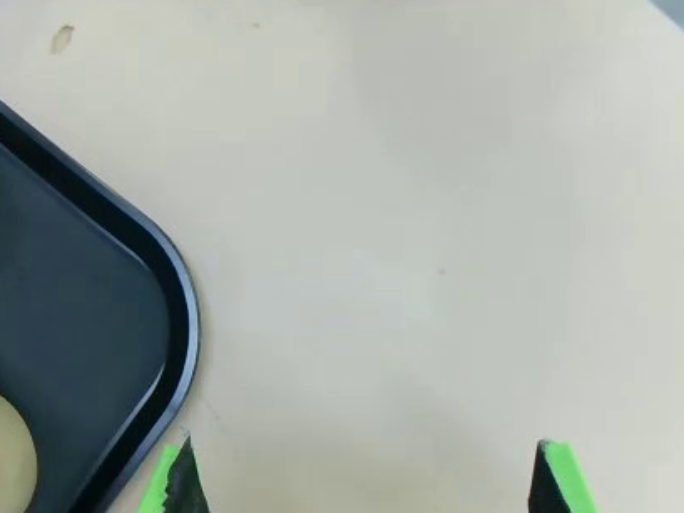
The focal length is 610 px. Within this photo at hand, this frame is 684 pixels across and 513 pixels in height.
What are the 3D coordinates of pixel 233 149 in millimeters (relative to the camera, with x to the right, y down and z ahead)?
(-48, -48, 264)

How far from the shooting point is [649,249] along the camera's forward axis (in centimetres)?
27.4

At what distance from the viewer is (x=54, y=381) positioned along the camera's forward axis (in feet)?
0.752

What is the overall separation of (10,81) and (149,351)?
154 millimetres

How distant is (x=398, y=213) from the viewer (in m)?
0.265

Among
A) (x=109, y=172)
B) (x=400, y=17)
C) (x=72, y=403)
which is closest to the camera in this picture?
(x=72, y=403)

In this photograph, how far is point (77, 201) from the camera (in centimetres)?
24.4

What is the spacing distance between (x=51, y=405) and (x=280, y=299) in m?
0.107

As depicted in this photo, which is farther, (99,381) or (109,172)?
(109,172)

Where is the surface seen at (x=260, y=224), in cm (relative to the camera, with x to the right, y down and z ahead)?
(-3.5, -1.4, 25.8)

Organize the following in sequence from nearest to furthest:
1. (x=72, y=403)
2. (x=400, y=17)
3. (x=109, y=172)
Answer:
(x=72, y=403) → (x=109, y=172) → (x=400, y=17)

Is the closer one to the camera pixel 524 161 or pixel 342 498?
pixel 342 498

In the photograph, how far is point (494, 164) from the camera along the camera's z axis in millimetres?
274

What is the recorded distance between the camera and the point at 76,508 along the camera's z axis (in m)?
0.219

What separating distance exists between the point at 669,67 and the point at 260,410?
0.287 metres

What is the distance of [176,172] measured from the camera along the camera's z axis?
0.260 m

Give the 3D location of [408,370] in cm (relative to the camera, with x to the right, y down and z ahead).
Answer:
(2.8, 4.8, 25.2)

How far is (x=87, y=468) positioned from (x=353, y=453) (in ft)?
0.366

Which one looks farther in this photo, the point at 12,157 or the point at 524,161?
the point at 524,161

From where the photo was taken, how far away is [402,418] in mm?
247

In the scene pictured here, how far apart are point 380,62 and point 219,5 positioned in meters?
0.084

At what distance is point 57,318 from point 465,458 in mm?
183

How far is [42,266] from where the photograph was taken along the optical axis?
0.238m
